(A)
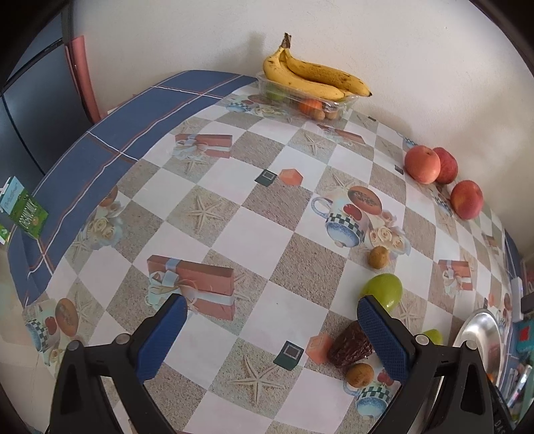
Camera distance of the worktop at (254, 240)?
20.7 cm
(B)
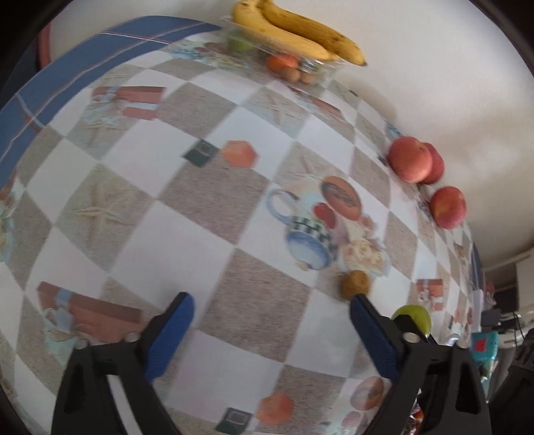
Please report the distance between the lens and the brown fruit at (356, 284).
14.4 cm
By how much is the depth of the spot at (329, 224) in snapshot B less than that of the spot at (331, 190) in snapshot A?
7.8 cm
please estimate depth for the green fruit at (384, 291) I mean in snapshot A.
16.1 cm
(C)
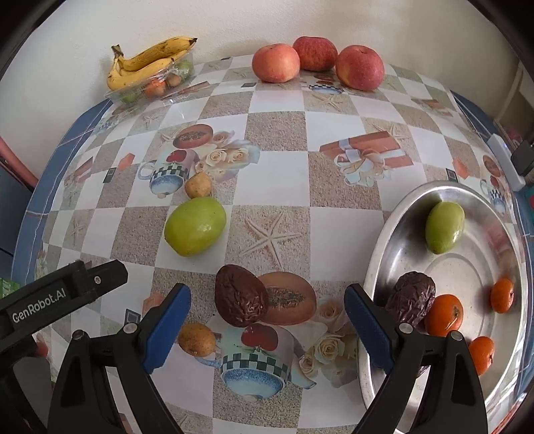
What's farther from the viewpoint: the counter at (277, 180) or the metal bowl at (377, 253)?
the counter
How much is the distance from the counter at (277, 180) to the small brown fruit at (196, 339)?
14.3 cm
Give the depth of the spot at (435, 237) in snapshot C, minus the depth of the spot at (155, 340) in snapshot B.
5.7 cm
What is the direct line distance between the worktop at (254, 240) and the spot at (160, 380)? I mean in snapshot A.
16.9 cm
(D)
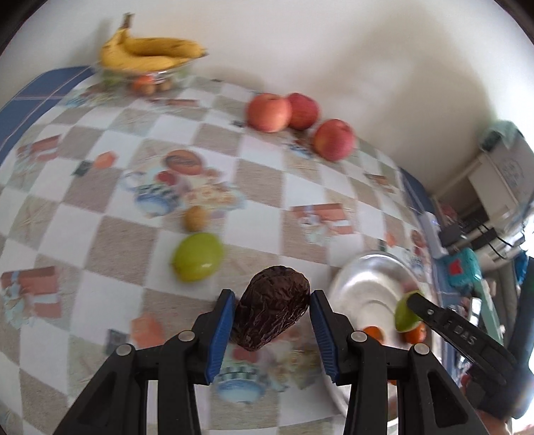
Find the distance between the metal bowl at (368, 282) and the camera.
26.0 cm
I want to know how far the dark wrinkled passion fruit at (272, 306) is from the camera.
10.9 cm
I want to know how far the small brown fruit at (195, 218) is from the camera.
19.5 cm
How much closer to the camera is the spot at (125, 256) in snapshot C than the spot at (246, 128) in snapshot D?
16.1 cm
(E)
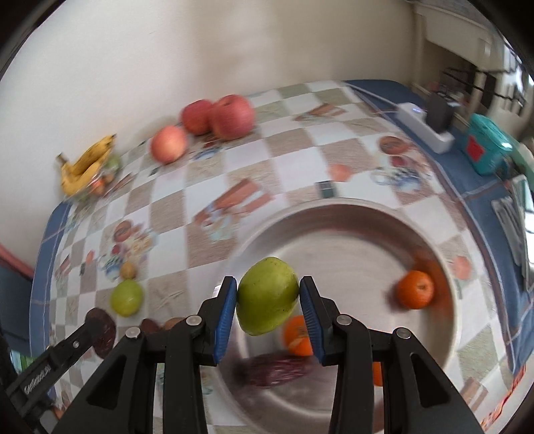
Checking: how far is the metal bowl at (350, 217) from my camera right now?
18.8 cm
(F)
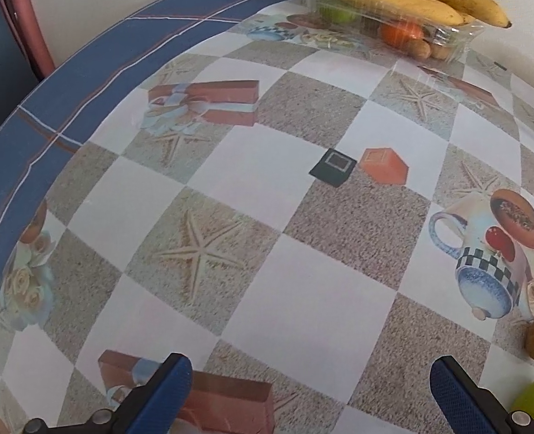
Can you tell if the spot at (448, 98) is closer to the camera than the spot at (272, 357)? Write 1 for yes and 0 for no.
0
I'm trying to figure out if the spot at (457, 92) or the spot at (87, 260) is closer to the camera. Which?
the spot at (87, 260)
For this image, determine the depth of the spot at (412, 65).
22.1 cm
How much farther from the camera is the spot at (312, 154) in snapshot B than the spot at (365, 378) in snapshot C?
10.2 cm
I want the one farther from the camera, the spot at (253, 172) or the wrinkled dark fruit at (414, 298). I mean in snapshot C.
the spot at (253, 172)
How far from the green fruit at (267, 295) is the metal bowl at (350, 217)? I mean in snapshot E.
12.4 cm
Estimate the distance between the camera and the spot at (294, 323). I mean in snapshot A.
17.2 cm
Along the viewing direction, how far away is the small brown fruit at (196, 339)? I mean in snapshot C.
11.4 cm
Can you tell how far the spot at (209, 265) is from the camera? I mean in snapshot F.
13.8 cm
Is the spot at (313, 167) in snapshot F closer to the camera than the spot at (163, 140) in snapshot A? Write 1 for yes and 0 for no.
1
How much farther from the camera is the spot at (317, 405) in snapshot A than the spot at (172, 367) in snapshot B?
4.1 cm
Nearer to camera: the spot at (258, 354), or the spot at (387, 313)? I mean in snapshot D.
the spot at (258, 354)
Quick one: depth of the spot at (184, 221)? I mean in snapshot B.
12.7 cm
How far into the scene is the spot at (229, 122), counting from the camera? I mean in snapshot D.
32.1 cm
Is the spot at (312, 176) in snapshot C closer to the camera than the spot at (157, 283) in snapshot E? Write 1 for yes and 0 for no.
1
